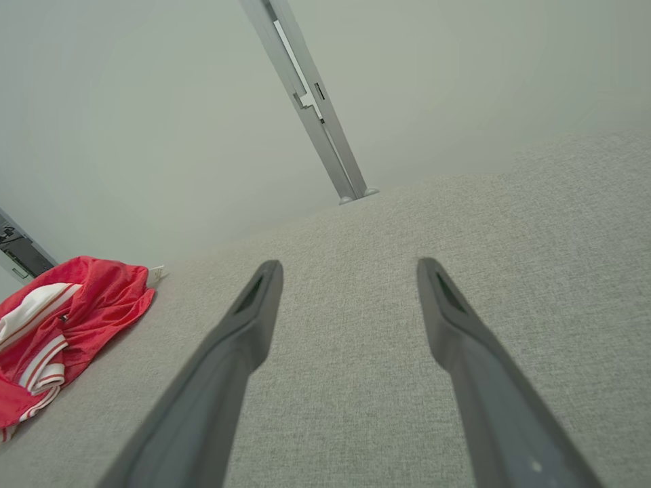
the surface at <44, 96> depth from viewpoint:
80 cm
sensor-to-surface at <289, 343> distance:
29 cm
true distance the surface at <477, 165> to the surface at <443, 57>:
34 cm
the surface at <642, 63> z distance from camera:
57 cm
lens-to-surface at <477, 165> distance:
41 cm
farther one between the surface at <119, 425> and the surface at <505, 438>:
the surface at <119, 425>
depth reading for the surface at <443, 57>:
63 cm
